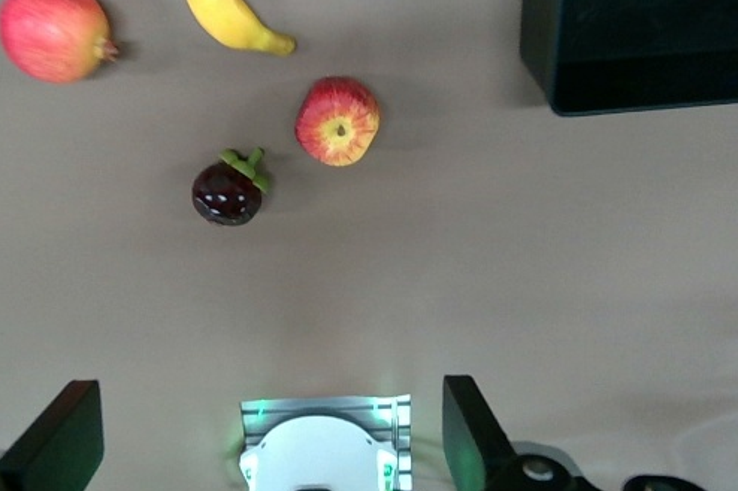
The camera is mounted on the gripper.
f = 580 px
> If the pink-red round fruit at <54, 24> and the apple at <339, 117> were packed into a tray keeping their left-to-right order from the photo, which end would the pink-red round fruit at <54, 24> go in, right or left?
Left.
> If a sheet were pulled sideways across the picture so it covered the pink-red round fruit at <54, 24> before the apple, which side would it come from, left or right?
Left.
